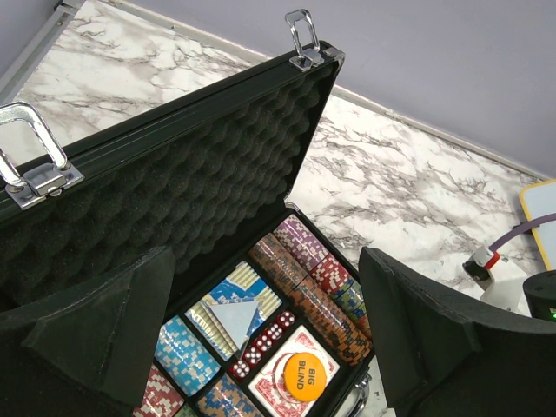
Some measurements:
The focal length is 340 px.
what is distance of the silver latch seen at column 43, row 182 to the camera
About 14.6 centimeters
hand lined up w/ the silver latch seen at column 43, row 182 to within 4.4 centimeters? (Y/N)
N
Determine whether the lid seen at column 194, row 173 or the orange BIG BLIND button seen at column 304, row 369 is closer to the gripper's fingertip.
The lid
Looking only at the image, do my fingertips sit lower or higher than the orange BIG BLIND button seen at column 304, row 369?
Higher
